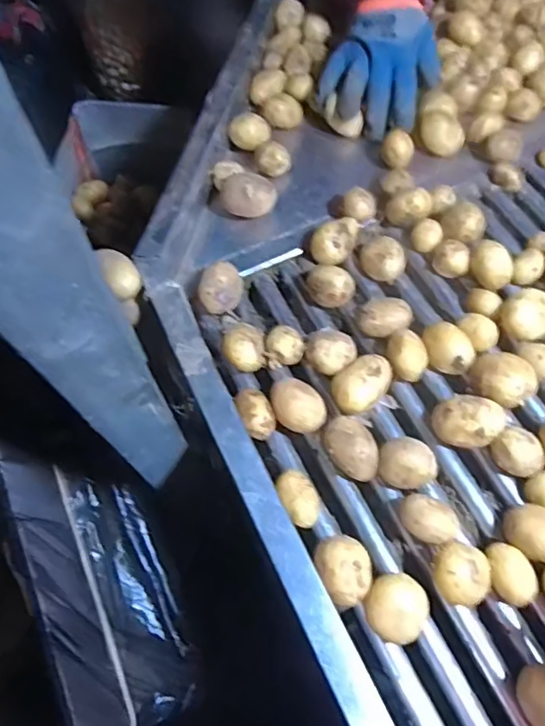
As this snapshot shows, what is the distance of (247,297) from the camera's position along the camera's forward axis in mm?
551

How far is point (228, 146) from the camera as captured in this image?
626mm

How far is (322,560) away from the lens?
0.42m

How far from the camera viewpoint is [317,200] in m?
0.60

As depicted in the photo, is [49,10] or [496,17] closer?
[496,17]

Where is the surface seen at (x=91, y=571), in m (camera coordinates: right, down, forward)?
(-0.156, 0.180, 0.491)

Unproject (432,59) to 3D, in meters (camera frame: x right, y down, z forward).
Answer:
(0.180, -0.342, 0.627)

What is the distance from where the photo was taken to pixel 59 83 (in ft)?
5.22

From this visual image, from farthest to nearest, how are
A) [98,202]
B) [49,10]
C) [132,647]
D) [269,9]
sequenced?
[49,10], [98,202], [269,9], [132,647]

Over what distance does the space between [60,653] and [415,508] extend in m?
0.27

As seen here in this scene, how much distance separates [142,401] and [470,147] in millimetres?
490

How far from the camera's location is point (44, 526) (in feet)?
1.48

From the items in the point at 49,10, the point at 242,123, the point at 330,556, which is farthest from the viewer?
the point at 49,10

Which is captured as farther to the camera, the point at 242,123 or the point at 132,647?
the point at 242,123

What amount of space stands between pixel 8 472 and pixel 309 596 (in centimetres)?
24.6

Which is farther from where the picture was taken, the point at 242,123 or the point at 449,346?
the point at 242,123

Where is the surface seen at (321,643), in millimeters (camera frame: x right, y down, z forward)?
(32, 185, 378)

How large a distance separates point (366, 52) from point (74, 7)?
1.25 metres

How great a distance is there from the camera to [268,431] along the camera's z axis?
470mm

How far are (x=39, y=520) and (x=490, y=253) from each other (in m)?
0.46

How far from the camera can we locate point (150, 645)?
0.50 meters

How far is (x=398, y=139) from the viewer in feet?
1.98

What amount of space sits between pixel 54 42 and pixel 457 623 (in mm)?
1694
